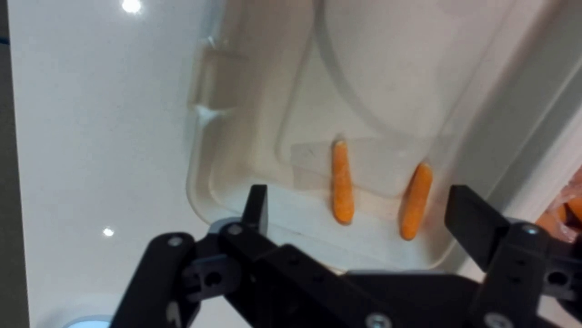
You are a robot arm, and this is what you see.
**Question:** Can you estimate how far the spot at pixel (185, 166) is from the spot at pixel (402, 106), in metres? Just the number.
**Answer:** 0.122

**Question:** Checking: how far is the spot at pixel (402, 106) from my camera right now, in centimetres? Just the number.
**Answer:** 16.6

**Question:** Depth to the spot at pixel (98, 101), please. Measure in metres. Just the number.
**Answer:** 0.174

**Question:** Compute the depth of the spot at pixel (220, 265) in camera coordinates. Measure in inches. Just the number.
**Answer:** 4.4

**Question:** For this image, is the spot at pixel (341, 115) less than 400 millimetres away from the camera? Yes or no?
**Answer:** yes

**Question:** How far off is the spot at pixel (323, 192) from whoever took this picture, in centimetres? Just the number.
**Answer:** 19.0

